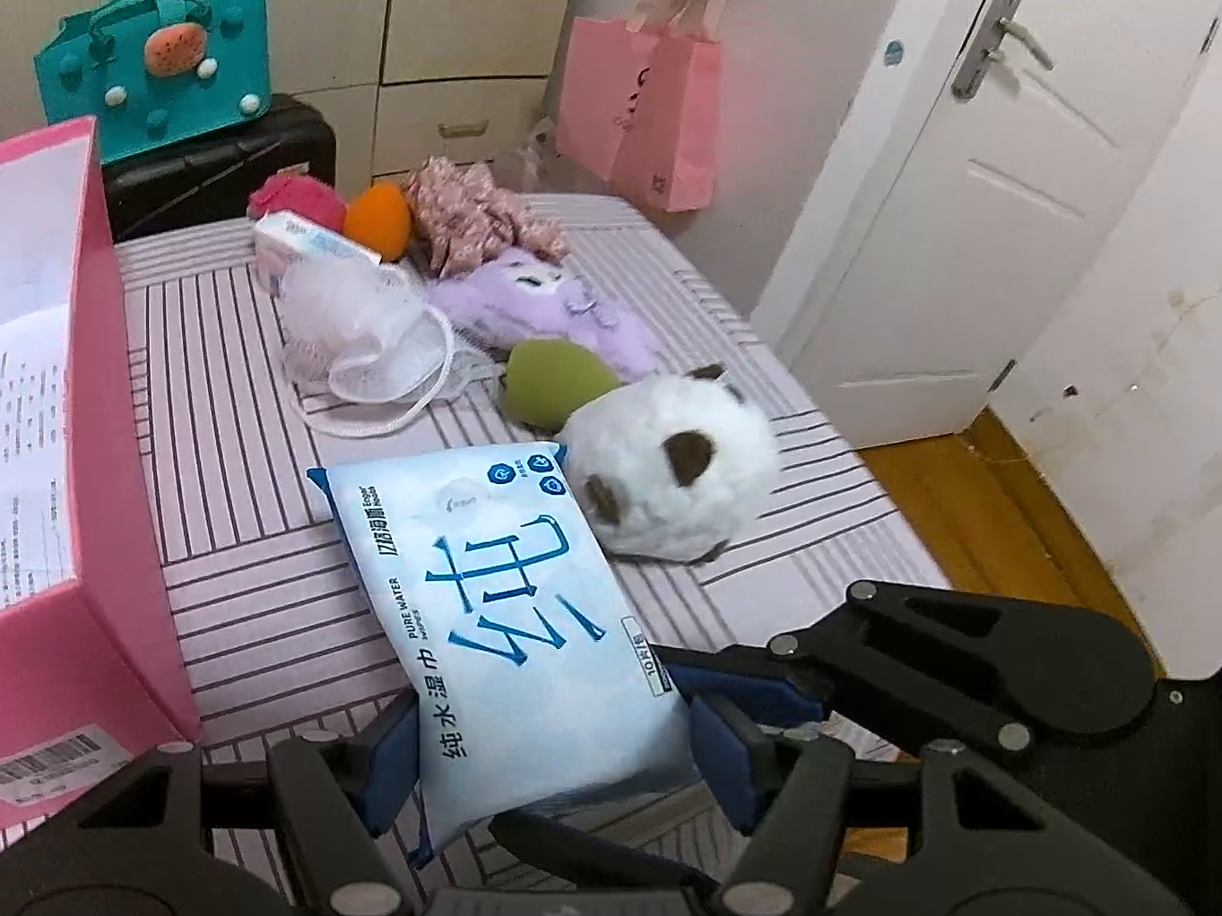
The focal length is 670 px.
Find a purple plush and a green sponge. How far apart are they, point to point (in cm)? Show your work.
Purple plush: at (550, 302), depth ≈ 29.0 cm
Green sponge: at (550, 388), depth ≈ 27.1 cm
Offset in the image plane ≈ 4.6 cm
Depth offset = 29.0 - 27.1 = 1.9 cm
Distance = sqrt(offset in the image plane^2 + depth offset^2) = sqrt(4.6^2 + 1.9^2) = 5.0 cm
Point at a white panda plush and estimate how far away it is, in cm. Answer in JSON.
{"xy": [674, 463], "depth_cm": 21.5}
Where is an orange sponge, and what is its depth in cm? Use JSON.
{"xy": [375, 221], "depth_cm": 31.4}
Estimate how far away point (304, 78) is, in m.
0.787
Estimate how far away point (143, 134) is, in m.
0.582
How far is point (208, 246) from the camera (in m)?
0.324
